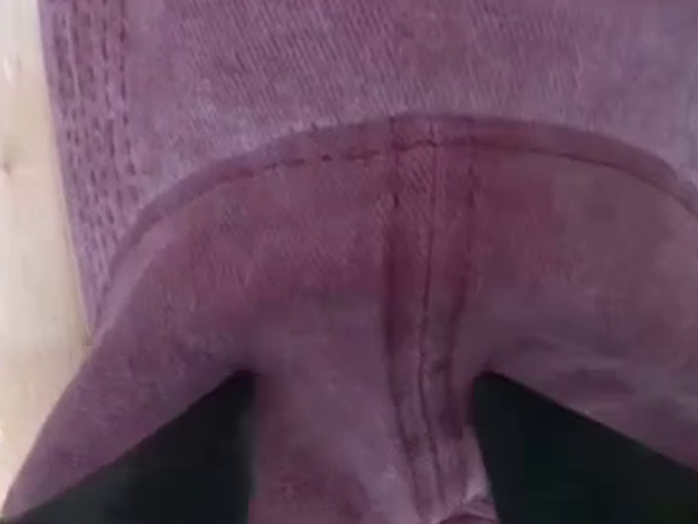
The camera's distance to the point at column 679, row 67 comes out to 134 millimeters.
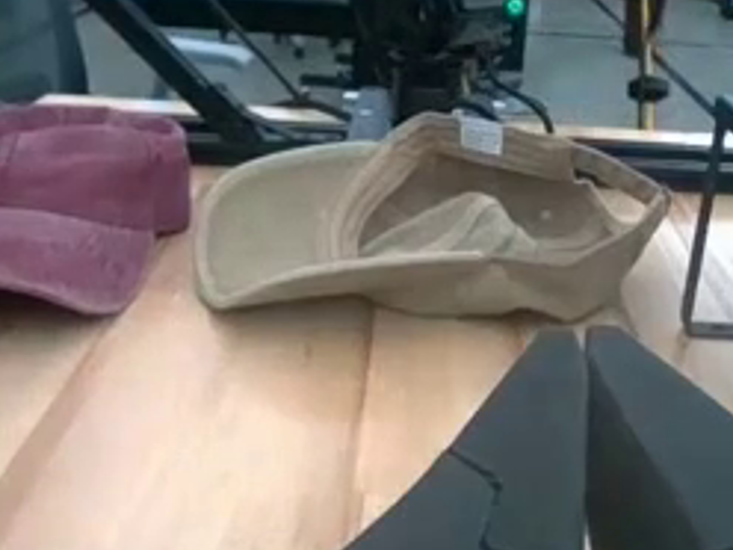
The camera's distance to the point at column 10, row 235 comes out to 518 millimeters.
